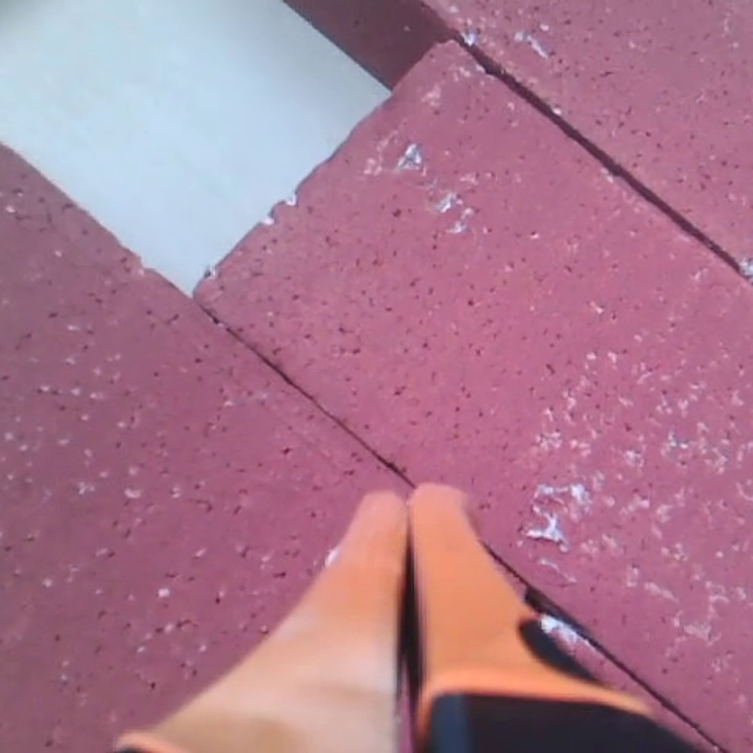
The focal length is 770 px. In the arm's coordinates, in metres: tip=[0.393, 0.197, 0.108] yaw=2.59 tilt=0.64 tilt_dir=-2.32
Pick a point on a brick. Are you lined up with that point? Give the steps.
Brick: at (664, 451)
Spot straight below the gripper: (359, 550)
Gap right in the picture ≈ 0.087 m
Gap up in the picture ≈ 0.030 m
Picture right, in the arm's axes = (cos(yaw), sin(yaw)) = (cos(2.59), sin(2.59)) = (-0.852, 0.524)
Picture up, in the arm's axes = (-sin(yaw), cos(yaw)) = (-0.524, -0.852)
Move = gap right × picture right + gap up × picture up = 0.087 × (-0.852, 0.524) + 0.030 × (-0.524, -0.852) = (-0.090, 0.020) m
Goal = tip + move = (0.393, 0.197) + (-0.090, 0.020) = (0.303, 0.217) m
Distance to move = √((-0.090)² + 0.020²) = 0.092 m
Lined up (within 0.02 m)? 0.092 ≥ 0.02, so no
